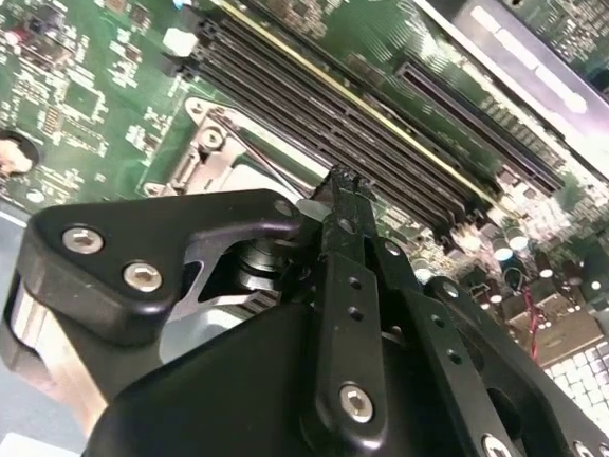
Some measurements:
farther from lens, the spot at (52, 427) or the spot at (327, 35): the spot at (52, 427)
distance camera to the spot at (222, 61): 166 mm
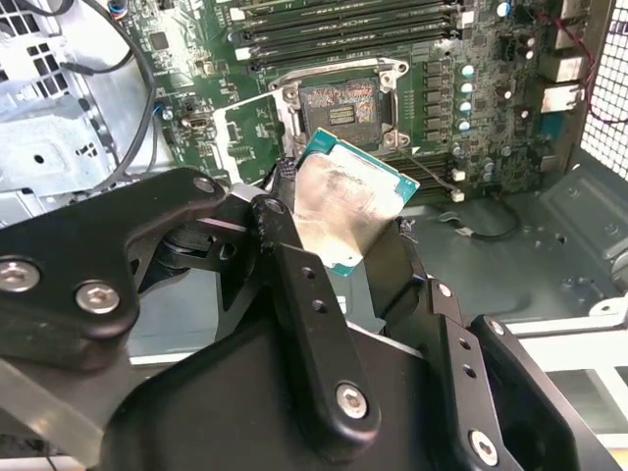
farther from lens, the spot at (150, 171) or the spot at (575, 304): the spot at (150, 171)
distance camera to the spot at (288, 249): 93 mm
